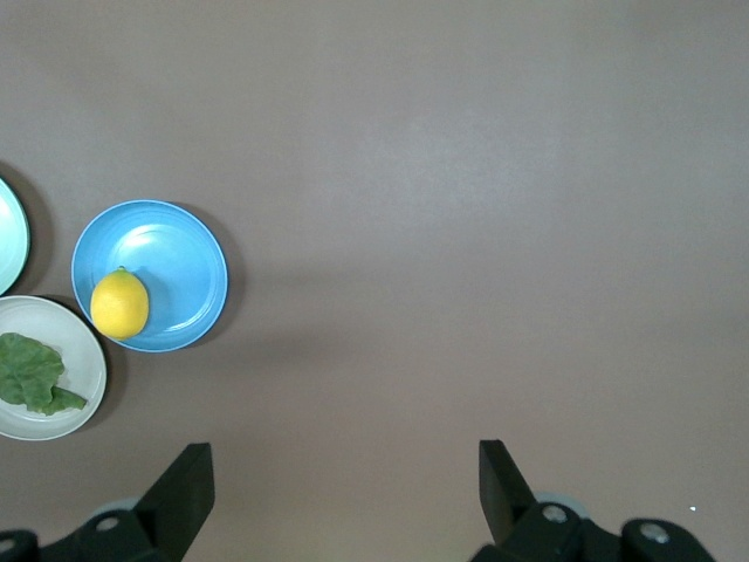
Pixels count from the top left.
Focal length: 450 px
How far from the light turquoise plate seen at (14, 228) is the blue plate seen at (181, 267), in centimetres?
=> ~21.8 centimeters
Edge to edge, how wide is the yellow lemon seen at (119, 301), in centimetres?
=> ~7.3 centimeters
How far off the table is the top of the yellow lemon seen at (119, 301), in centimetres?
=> ~7.1 centimeters
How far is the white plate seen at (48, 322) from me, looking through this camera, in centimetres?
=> ~59.9 centimeters
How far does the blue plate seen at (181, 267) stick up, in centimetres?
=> ~2.4 centimeters
